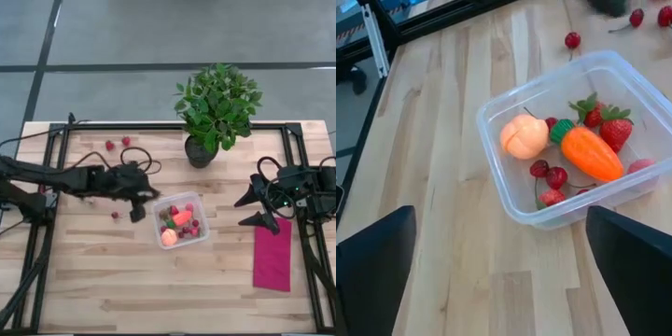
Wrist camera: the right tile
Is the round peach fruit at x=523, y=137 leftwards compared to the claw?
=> No
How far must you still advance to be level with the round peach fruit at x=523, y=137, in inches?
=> Approximately 9.1 in
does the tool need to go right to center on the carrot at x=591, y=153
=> Yes
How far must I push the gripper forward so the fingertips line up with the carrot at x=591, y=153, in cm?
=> Approximately 19.0 cm
